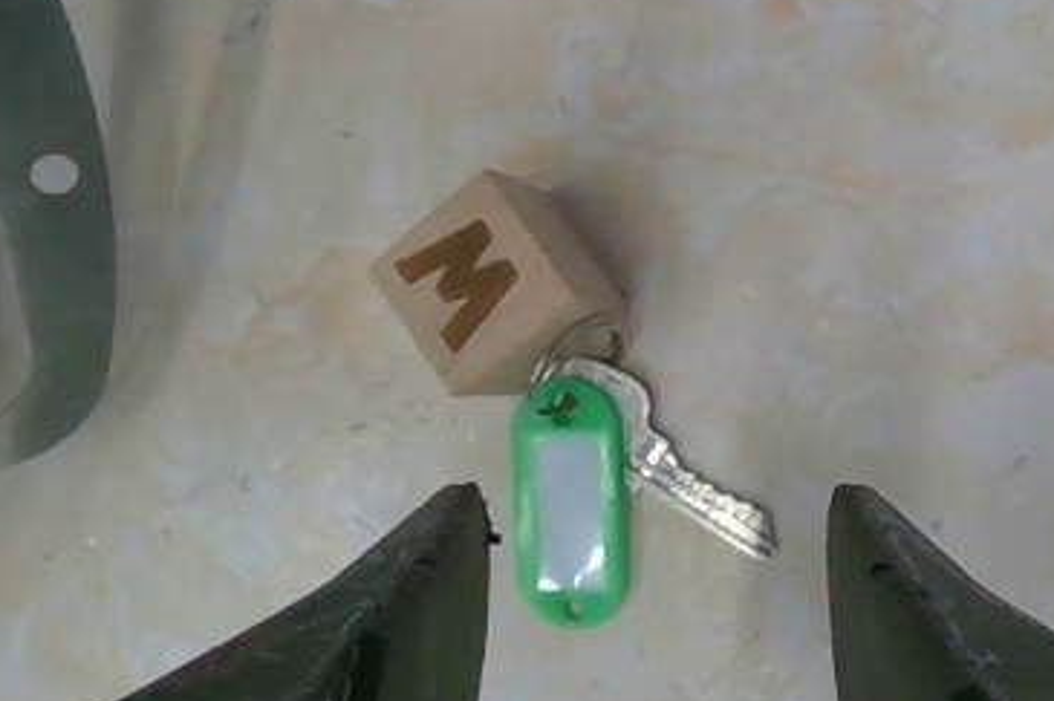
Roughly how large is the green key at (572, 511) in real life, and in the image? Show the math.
True size ≈ 4.8 cm
Endpoints: (566, 378), (578, 626)
Size in the image = √((578 − 566)² + (626 − 378)²) = 248 px
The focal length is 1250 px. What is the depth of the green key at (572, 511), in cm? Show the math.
Depth = focal length × true size / size in the image = 1250 × 4.8 / 248 = 24.2 cm
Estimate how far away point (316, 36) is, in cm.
26.3
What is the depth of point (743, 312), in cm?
23.8
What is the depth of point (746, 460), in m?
0.237
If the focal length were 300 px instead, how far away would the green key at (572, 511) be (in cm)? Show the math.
Depth = focal length × true size / size in the image = 300 × 4.8 / 248 = 5.8 cm
